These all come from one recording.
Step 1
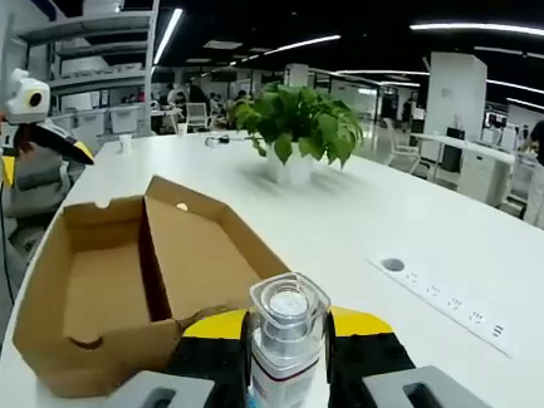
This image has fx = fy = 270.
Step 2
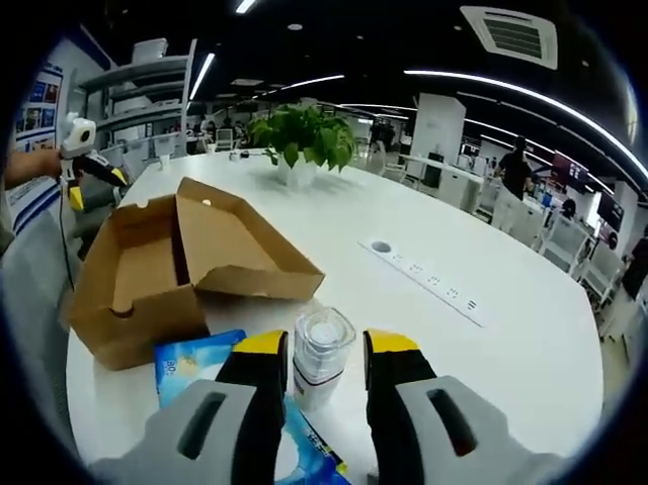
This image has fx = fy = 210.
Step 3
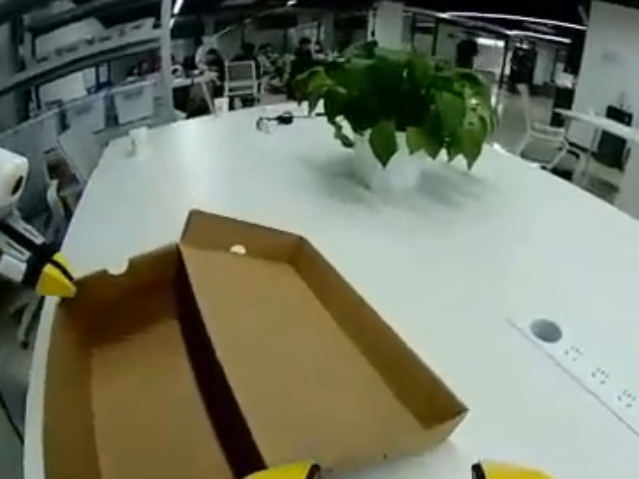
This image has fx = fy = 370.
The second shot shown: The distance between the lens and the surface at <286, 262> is 30.9 cm.
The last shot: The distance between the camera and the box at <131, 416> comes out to 29.3 cm.
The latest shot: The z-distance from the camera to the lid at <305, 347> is 30.9 cm.
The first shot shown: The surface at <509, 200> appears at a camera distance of 195.4 cm.
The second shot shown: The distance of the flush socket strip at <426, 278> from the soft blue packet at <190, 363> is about 36.6 cm.
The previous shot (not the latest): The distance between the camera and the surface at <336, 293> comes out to 29.7 cm.
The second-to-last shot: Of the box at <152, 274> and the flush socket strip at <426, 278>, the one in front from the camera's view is the box.
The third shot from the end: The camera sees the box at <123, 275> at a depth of 34.1 cm.
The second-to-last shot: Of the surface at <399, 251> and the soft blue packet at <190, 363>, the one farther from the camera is the surface at <399, 251>.
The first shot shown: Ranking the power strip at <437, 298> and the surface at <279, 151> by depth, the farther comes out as the surface at <279, 151>.
